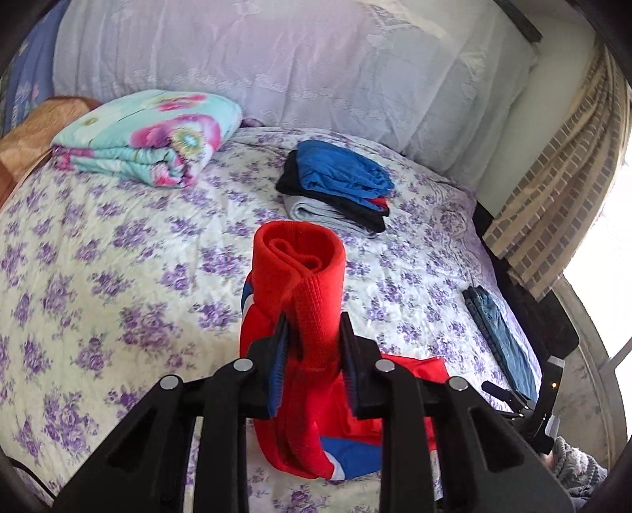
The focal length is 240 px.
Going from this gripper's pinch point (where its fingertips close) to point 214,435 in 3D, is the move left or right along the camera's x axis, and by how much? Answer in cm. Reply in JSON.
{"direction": "left", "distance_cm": 2.5}

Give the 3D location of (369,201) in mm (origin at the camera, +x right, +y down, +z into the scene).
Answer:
(129, -132, 529)

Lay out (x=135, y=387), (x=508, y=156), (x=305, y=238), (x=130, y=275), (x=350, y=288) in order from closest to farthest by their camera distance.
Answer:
1. (x=305, y=238)
2. (x=135, y=387)
3. (x=130, y=275)
4. (x=350, y=288)
5. (x=508, y=156)

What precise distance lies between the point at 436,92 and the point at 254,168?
68.8cm

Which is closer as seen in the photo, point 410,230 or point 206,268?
point 206,268

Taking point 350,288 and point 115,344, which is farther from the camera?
point 350,288

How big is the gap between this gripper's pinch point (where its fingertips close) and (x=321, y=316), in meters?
0.033

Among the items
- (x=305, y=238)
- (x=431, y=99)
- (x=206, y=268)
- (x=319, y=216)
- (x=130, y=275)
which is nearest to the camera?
(x=305, y=238)

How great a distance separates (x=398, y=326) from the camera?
393mm

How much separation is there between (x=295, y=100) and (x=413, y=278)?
0.655 metres

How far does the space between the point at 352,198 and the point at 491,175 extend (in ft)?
2.760

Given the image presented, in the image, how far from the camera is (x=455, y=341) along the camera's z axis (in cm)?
42.0

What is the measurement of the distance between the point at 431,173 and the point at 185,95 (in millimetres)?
938

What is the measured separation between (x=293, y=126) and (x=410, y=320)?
696 mm

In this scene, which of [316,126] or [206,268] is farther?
[316,126]

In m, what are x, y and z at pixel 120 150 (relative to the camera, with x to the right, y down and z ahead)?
(-0.391, -0.224, 0.341)

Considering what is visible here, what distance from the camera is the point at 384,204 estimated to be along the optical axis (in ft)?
1.770

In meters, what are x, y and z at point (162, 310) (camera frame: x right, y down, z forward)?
(-0.182, 0.062, 0.251)

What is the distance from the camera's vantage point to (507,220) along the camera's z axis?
636mm

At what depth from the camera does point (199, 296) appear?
0.294 meters

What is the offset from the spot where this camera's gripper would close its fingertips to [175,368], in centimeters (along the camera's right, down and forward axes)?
(-14.7, 8.3, 8.2)

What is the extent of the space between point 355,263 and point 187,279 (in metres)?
0.312

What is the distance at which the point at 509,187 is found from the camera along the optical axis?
0.773 m

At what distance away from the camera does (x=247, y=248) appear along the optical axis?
1.298ft

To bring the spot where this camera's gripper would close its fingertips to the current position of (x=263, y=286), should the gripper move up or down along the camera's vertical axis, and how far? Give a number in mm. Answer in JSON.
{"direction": "up", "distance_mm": 21}

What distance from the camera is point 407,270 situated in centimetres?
54.3

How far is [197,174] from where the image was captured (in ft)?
1.409
